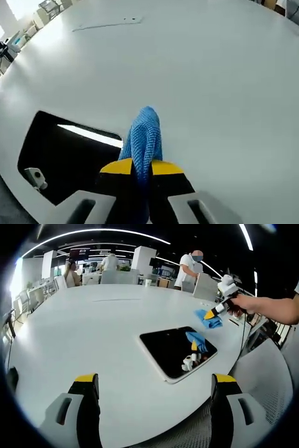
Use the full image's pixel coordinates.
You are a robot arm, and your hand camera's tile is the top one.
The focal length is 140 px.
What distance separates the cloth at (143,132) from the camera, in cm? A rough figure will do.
roughly 10cm

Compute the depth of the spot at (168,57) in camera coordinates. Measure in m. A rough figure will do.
roughly 0.26m

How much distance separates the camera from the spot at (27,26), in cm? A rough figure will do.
roughly 219cm

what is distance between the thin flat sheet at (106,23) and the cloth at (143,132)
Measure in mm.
roughly 445mm

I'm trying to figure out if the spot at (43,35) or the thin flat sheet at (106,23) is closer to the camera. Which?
the thin flat sheet at (106,23)

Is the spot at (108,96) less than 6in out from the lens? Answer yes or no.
no

